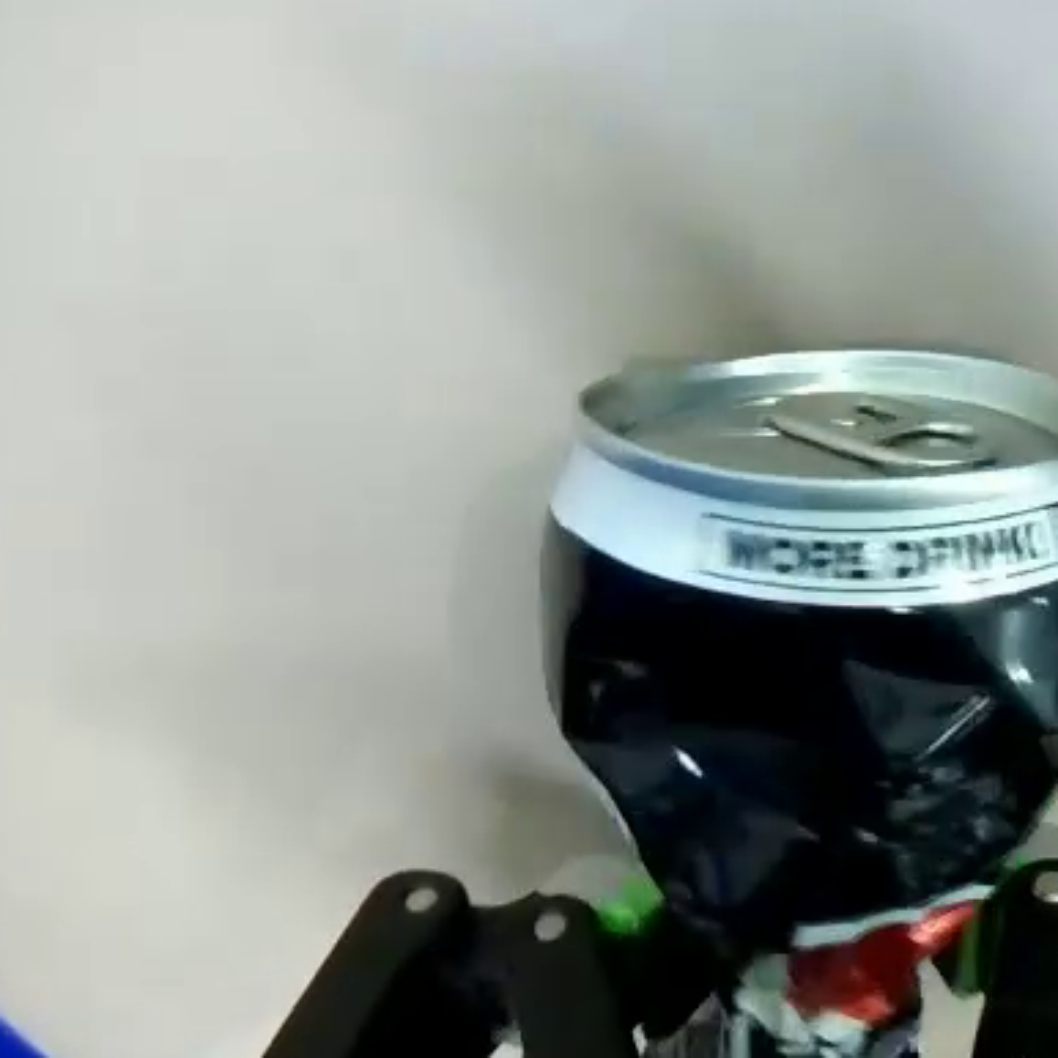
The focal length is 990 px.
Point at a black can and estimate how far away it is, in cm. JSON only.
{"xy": [834, 642], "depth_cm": 8.5}
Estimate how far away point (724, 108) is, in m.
0.121
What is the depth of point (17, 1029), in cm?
22.1
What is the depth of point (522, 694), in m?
0.159
